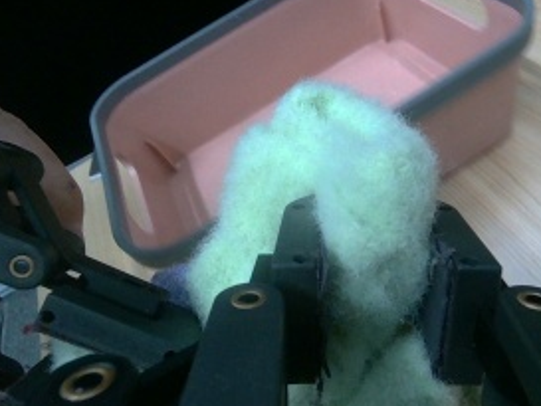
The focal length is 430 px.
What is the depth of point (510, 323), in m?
0.066
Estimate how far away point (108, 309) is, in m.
0.083
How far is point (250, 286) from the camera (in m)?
0.073
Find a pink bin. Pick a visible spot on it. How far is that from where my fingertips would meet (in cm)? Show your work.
Where the fingertips would meet: at (358, 246), depth: about 11.2 cm
Pink bin: at (355, 30), depth: about 38.7 cm
Forward = object depth - fingertip depth = 38.7 - 11.2 = 27.5 cm
Right of the fingertips: about 2.0 cm
Down from the fingertips: about -17.4 cm
Distance = sqrt(forward^2 + right^2 + down^2) = sqrt(27.5^2 + 2.0^2 + (-17.4)^2) = 32.6 cm
